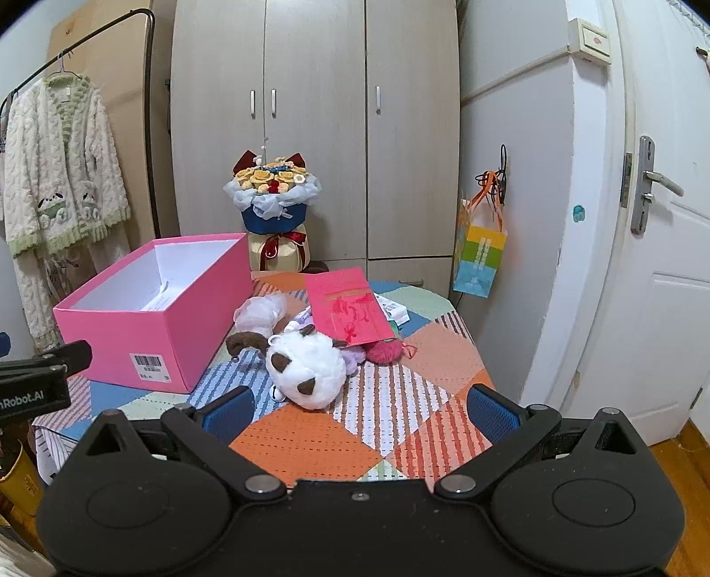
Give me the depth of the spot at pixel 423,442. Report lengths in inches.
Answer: 11.5
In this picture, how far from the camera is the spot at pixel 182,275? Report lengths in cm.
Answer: 56.4
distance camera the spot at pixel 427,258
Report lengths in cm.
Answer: 126.5
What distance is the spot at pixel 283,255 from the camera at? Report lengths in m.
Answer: 0.963
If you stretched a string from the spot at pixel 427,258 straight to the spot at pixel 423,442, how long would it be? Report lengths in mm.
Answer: 1049
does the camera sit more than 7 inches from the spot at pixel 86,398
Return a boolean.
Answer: true
